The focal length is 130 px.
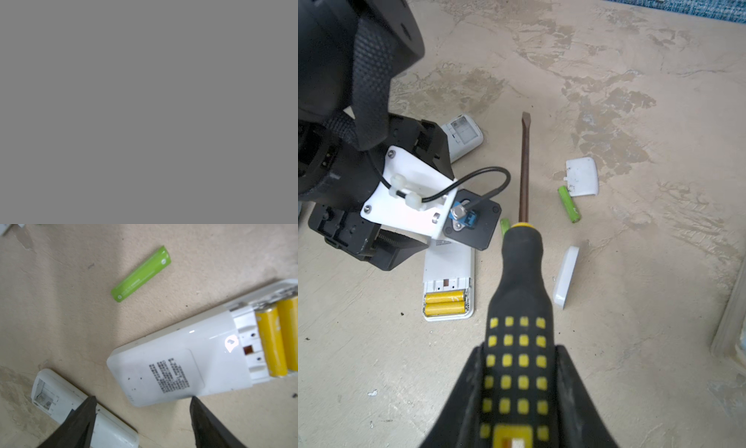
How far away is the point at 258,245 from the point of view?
2.74 inches

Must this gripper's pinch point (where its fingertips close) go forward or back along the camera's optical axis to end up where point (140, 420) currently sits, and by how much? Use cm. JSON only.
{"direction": "forward", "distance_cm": 4.6}

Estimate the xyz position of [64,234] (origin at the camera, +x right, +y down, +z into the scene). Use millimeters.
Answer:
(-61, -68, 84)

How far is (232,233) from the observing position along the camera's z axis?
7.0cm

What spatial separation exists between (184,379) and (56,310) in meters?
0.12

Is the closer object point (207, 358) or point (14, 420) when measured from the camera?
point (207, 358)

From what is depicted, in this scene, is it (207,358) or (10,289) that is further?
(10,289)

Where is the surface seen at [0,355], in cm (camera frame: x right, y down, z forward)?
(-19.3, 2.4, 15.1)

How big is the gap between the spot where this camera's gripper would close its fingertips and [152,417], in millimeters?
53

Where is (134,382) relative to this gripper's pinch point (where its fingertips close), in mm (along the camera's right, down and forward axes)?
(-5, -15, 2)

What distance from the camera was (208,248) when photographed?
0.242ft

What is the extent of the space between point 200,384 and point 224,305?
51 millimetres

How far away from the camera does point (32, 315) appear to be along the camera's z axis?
0.12 m

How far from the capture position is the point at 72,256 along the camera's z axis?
8.9 centimetres

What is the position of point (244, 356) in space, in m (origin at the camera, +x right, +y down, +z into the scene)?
(0.056, 0.011, 0.078)

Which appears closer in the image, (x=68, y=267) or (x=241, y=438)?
(x=68, y=267)

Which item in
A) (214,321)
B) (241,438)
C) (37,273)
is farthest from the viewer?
(241,438)

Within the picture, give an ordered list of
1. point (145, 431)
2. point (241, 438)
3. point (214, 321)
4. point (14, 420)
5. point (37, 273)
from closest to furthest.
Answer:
point (214, 321) → point (37, 273) → point (241, 438) → point (145, 431) → point (14, 420)

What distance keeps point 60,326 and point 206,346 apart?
0.417 feet

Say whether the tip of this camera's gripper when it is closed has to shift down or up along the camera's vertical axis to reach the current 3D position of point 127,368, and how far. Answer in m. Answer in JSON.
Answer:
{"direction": "up", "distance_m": 0.025}

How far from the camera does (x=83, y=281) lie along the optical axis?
94 millimetres

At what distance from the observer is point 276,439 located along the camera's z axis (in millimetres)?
116

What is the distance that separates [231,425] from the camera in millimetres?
119

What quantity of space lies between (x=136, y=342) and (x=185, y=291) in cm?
4.9

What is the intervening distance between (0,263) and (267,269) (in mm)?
204

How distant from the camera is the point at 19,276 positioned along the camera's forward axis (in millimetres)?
104

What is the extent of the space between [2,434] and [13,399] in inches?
6.20
